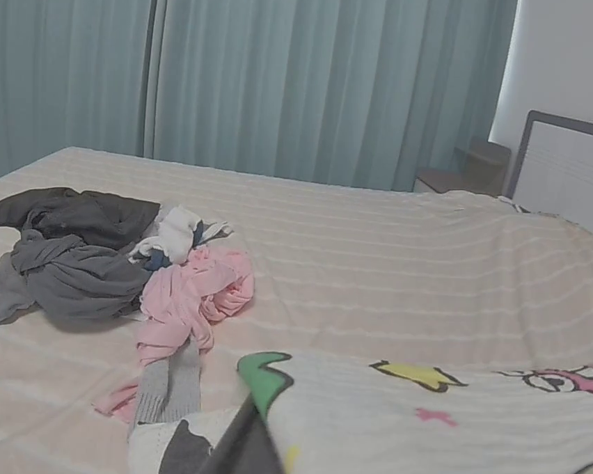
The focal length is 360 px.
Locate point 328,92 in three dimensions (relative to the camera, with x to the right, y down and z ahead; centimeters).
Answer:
(14.4, -65.3, 154.1)

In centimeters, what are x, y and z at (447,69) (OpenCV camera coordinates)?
(75.9, -81.2, 157.1)

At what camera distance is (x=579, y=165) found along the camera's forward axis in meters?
1.107

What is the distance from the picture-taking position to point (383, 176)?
1.745 metres

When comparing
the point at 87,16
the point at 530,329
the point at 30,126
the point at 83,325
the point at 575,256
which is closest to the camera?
the point at 83,325

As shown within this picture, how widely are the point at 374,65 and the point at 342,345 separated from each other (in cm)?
132.6

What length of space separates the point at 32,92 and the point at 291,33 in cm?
131.8

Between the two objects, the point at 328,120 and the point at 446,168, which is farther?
the point at 446,168

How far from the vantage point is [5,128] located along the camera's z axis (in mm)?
1519

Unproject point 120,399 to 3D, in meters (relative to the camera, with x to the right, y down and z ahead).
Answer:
(-0.216, 0.207, 0.414)

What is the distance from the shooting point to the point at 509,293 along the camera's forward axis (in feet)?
2.567

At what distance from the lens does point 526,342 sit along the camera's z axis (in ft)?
2.088

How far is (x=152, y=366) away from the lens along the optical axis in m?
0.435

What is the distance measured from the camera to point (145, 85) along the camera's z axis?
146.5 cm

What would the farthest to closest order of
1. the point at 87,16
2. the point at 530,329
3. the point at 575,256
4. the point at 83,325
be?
the point at 87,16 > the point at 575,256 > the point at 530,329 > the point at 83,325

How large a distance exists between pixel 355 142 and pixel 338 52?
426mm

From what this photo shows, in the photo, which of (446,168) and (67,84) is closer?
(67,84)

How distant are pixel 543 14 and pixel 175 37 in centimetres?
171.1

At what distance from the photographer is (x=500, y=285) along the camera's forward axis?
0.815m

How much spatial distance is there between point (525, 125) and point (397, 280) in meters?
1.166

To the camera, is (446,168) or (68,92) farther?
(446,168)

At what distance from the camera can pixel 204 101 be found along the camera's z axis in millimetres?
1520

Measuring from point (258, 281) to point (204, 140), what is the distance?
3.512 feet
